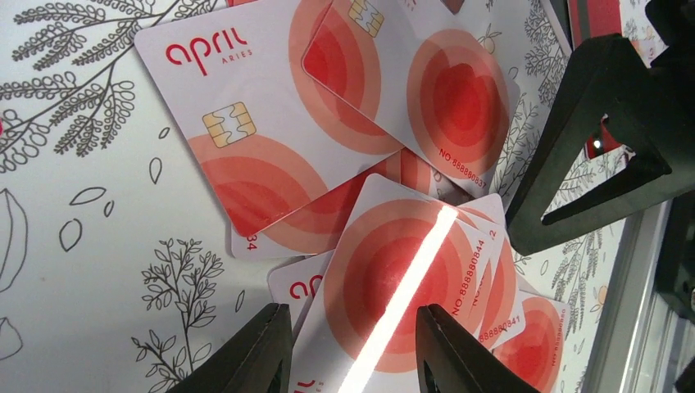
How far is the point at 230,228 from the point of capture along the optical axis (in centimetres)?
9.1

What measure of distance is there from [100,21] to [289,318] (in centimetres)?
8.1

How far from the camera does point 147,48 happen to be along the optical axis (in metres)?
0.081

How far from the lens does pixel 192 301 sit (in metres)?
0.087

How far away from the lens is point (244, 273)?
0.305 ft

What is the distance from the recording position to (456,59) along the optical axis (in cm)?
13.0

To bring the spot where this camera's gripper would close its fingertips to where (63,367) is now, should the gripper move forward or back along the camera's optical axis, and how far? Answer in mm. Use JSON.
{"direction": "back", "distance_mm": 21}

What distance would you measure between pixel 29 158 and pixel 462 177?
4.79 inches

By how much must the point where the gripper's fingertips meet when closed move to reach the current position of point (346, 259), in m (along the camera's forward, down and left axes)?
(0.008, -0.016, 0.003)

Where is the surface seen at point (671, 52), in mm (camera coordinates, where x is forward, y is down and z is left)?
(123, -50, -112)

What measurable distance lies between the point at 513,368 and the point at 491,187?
7.9 centimetres

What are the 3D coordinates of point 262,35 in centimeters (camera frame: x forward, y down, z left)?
(9.4, -4.3, 2.3)

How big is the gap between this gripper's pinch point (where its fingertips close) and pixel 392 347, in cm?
2.1

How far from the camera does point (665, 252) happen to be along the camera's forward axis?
8.83 inches

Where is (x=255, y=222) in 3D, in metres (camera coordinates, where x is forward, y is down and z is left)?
(0.093, 0.007, 0.025)

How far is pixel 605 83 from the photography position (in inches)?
4.65

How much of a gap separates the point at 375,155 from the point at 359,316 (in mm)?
49

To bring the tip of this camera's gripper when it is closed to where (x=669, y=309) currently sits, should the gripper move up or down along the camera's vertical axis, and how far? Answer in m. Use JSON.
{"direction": "down", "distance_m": 0.042}

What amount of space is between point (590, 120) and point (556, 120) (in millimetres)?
10

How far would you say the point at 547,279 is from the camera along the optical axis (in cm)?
16.4

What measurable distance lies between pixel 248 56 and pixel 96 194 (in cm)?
4.9

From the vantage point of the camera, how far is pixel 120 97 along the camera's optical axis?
79 millimetres

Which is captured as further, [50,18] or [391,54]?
[391,54]

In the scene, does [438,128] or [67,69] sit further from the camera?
[438,128]

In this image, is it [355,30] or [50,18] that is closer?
[50,18]
